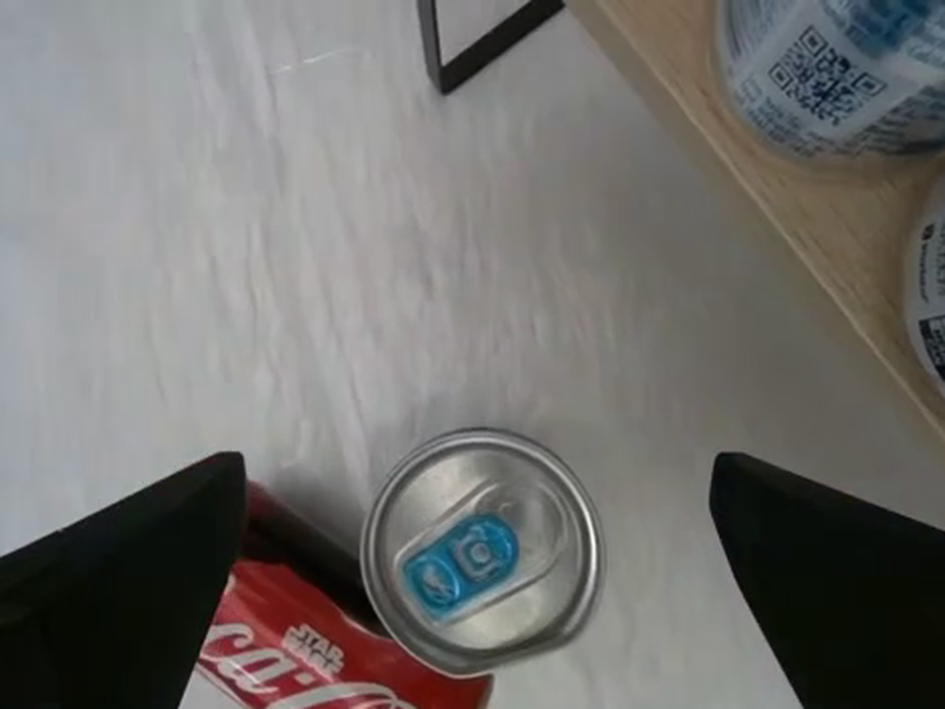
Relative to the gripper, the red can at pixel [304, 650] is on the left.
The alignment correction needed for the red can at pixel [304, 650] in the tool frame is 1.8 in left and 4.0 in down.
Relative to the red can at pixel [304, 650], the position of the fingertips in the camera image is higher.
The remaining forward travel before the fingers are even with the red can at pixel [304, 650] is 2.7 in.
